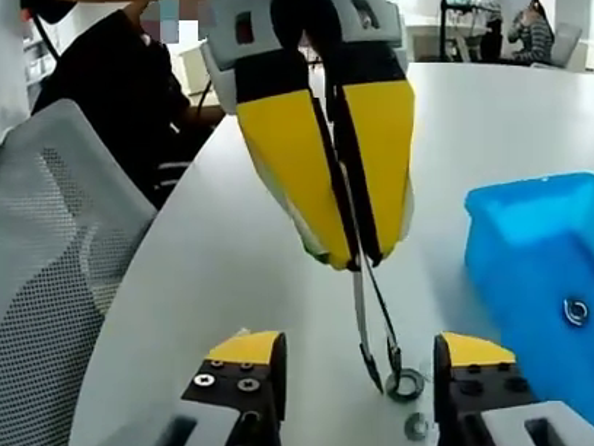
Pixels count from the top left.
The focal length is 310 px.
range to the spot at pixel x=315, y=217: 6.8 centimeters.
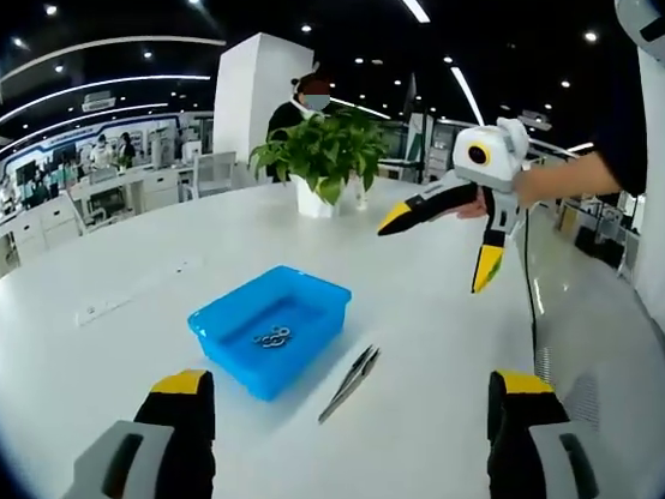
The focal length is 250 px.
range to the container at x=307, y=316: 34.0 centimeters.
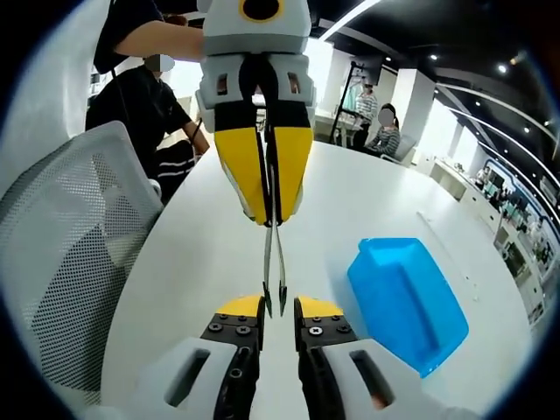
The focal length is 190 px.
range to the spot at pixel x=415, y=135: 316.1 centimeters.
